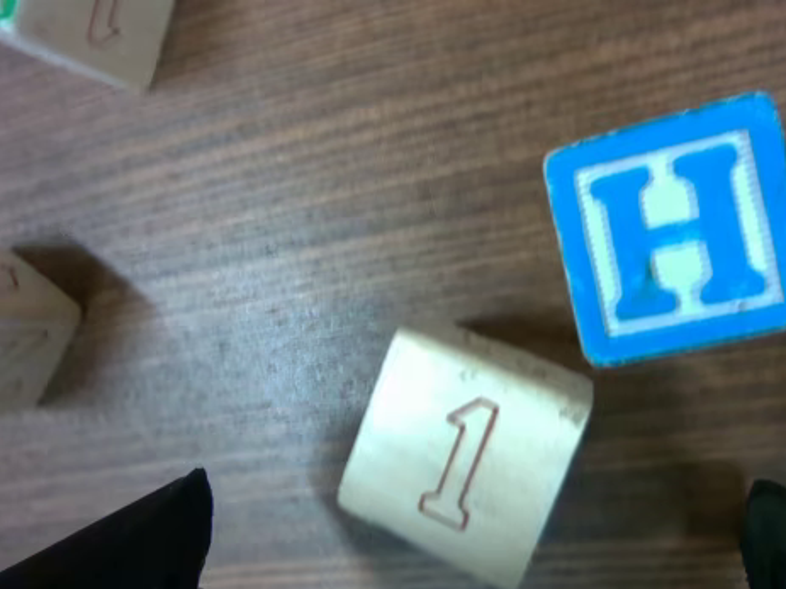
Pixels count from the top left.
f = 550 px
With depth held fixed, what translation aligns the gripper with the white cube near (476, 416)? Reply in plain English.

The planar move that aligns the end effector with the white cube near (476, 416) is 0.0 inches to the right and 0.8 inches up.

